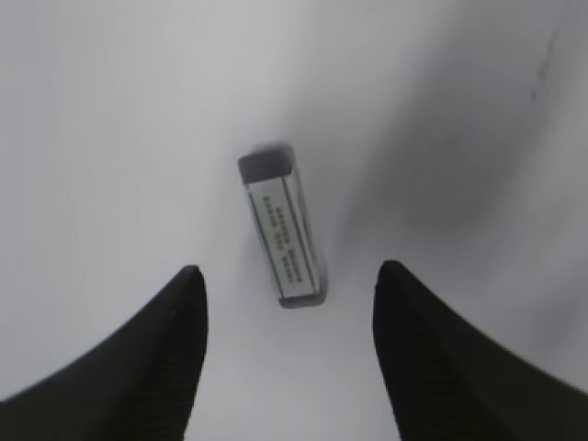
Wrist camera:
| fingertips to the grey eraser along approach axis | 2.9 cm. |
| vertical aim offset for the grey eraser, gripper frame | Up: 0.5 cm. |
| the grey eraser lateral position vs fingertips | Left: 0.3 cm. |
